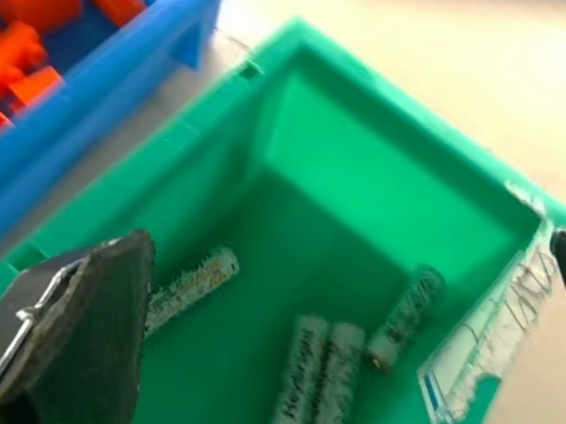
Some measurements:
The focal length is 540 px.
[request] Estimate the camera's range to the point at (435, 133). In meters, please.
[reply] ~0.169 m
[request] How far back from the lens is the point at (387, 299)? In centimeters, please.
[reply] ~21.6 cm
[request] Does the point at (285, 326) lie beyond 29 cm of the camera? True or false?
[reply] false
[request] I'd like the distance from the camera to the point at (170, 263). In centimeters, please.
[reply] ~20.2 cm
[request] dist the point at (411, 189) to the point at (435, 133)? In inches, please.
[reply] ~1.1 in
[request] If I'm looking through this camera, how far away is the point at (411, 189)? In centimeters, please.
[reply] ~19.0 cm
